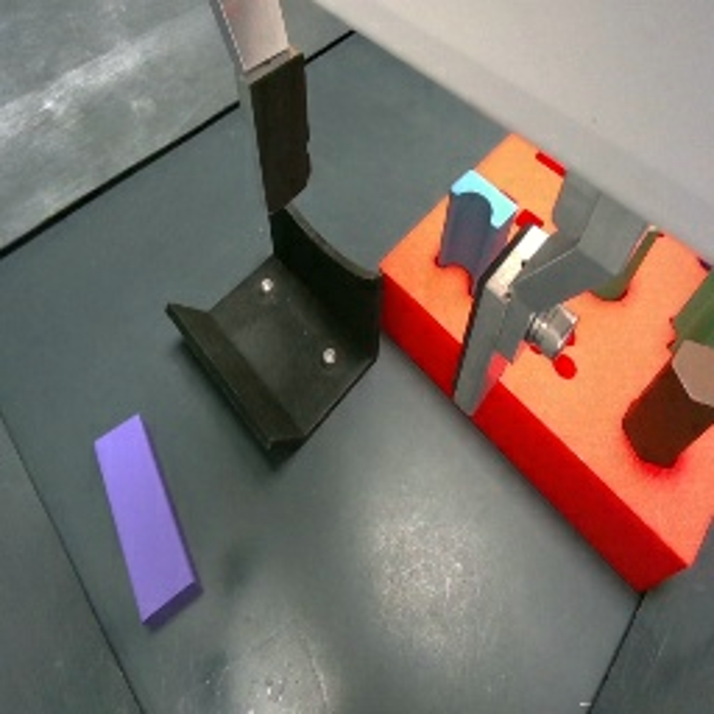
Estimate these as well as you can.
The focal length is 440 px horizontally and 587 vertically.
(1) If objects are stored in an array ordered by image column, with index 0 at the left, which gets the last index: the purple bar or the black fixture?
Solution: the black fixture
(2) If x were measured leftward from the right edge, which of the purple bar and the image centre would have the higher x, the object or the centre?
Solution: the object
